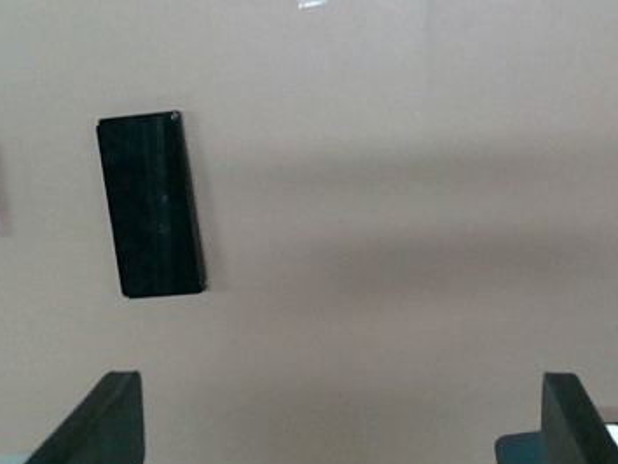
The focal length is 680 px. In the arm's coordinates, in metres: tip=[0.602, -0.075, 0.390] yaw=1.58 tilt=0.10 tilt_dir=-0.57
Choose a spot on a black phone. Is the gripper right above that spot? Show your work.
Black phone: at (149, 187)
Going straight down, the gripper lands at: (400, 126)
Error right in the picture ≈ -0.210 m
Error up in the picture ≈ -0.048 m
Picture right, in the arm's axes = (cos(yaw), sin(yaw)) = (cos(1.58), sin(1.58)) = (-0.009, 1.000)
Picture up, in the arm's axes = (-sin(yaw), cos(yaw)) = (-1.000, -0.009)
Move = error right · picture right + error up · picture up = -0.210 · (-0.009, 1.000) + (-0.048) · (-1.000, -0.009) = (0.050, -0.210) m
New position = tip + move = (0.602, -0.075) + (0.050, -0.210) = (0.652, -0.285) m
Length of the move = √(0.050² + (-0.210)²) = 0.216 m
Lined up (within 0.02 m)? 0.216 ≥ 0.02, so no
